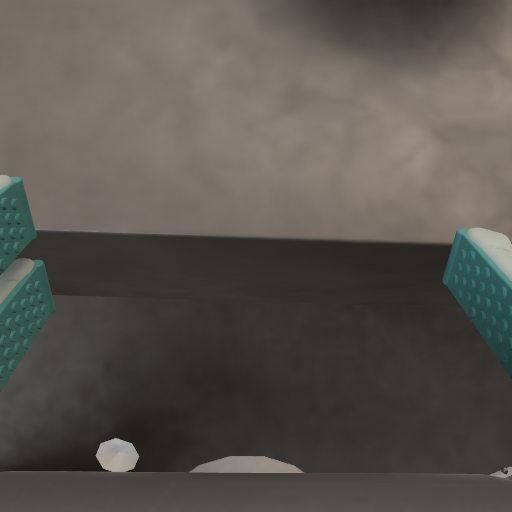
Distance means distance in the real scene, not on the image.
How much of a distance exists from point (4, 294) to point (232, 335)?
88.0 centimetres

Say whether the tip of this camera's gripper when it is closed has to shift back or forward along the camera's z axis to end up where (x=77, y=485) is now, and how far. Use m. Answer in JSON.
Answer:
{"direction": "back", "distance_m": 0.111}

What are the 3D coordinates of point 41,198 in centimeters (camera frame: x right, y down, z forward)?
(-10.8, -2.9, 22.6)

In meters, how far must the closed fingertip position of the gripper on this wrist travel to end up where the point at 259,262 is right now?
0.13

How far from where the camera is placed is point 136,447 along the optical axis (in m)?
0.92

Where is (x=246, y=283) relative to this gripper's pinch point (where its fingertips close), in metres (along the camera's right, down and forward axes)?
(-0.004, 0.021, 0.191)

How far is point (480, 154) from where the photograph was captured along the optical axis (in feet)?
0.79

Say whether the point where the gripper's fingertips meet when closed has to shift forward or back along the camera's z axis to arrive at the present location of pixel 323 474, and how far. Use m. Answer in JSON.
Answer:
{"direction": "back", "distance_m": 0.110}

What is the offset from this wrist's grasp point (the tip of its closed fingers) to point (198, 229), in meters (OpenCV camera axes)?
(-0.026, -0.012, 0.091)

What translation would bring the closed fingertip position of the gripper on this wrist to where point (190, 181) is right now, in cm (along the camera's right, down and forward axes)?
(-3.1, -3.7, 9.8)

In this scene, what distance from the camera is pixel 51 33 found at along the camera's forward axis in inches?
9.99

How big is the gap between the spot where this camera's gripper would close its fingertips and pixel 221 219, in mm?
96

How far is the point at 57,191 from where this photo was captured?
0.747 ft

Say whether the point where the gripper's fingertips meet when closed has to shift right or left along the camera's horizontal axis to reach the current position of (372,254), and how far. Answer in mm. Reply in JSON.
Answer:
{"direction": "right", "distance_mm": 66}

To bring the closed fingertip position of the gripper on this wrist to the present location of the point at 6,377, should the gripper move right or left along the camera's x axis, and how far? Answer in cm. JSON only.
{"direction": "left", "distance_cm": 6.1}

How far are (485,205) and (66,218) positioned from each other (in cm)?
21.3

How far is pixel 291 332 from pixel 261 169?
2.578ft

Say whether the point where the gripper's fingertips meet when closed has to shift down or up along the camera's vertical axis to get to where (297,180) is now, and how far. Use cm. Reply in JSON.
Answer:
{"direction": "up", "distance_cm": 3.8}

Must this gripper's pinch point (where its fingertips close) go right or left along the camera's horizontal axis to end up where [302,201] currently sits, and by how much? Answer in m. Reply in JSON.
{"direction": "right", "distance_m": 0.026}

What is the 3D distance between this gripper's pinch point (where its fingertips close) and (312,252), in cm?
11.6
